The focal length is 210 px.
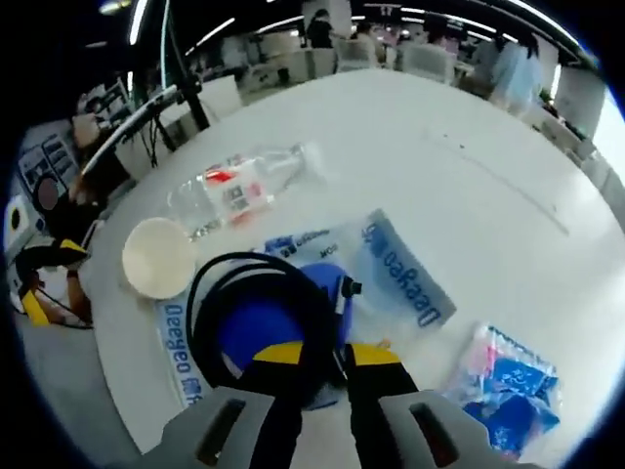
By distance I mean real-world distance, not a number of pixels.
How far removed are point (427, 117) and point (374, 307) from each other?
1.242ft

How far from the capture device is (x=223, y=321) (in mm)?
128

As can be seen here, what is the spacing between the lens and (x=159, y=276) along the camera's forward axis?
122mm

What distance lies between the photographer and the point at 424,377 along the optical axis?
0.347 ft

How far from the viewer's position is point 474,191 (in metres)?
0.193

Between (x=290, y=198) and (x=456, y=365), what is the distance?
8.37 inches

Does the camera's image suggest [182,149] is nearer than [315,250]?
No

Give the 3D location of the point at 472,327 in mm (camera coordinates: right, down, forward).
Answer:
(115, 65, 118)

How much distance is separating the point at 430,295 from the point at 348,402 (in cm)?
8.6

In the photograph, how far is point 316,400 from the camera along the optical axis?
0.099m

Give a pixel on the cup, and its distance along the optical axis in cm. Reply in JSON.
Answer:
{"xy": [158, 258], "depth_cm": 12.4}

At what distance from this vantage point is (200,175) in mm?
163

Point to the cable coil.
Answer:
(256,293)

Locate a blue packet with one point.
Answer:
(513, 376)

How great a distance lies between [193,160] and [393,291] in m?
0.384

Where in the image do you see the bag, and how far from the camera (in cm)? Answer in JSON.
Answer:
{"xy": [400, 278], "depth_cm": 12.6}

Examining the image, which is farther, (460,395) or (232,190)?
(232,190)

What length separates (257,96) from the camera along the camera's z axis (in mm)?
2814

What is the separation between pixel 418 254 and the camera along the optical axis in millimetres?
159

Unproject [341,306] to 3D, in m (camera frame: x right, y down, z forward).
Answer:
(0.012, 0.040, 0.127)

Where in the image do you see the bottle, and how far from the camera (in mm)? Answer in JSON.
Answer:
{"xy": [239, 187], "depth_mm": 165}

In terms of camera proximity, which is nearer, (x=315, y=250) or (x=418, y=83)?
(x=315, y=250)
